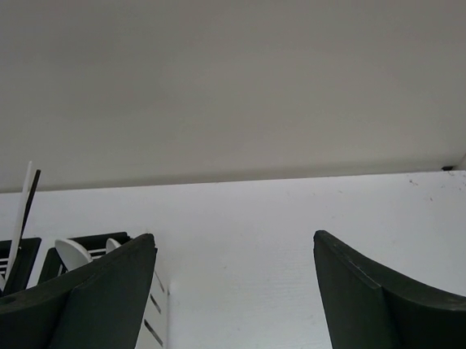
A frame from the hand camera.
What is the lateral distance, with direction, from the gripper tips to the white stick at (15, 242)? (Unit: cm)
Left 21.7 centimeters.
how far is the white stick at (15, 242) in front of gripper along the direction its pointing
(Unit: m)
About 0.084 meters.
